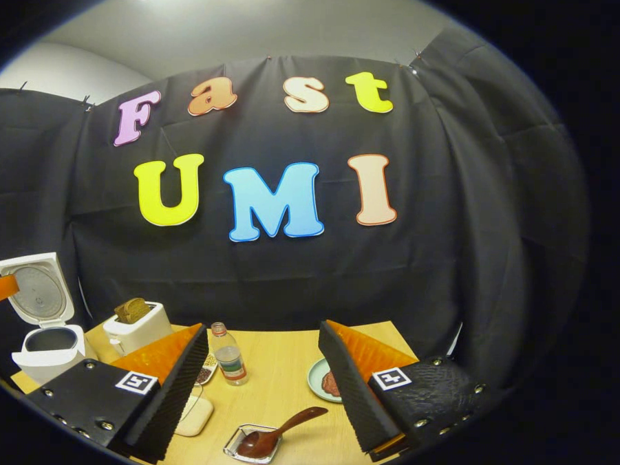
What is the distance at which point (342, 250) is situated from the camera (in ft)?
2.527

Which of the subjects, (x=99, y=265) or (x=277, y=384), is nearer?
(x=277, y=384)

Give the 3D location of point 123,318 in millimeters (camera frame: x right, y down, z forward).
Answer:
(-477, 268, 387)

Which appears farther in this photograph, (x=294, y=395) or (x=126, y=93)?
(x=126, y=93)

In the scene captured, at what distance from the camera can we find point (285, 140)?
0.751 metres

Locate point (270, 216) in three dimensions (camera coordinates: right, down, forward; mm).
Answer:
(-135, -63, 746)

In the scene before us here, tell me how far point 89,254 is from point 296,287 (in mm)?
959

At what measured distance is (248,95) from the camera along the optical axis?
730mm

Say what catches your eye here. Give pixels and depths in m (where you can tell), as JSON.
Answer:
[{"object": "rice cooker", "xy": [46, 353]}, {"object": "table", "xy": [294, 366], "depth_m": 0.481}, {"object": "spoon", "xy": [270, 439]}, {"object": "small tray", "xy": [232, 449]}]

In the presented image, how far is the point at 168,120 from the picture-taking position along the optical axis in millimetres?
684

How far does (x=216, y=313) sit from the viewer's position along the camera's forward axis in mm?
735

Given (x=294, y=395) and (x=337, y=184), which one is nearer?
(x=294, y=395)

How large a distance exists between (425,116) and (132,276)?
1551 millimetres

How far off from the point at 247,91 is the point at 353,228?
761 mm

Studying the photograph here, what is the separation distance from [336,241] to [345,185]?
0.228 m

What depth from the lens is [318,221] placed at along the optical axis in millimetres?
764

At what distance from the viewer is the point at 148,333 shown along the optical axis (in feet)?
1.376

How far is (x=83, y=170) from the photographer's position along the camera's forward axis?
56.4 centimetres
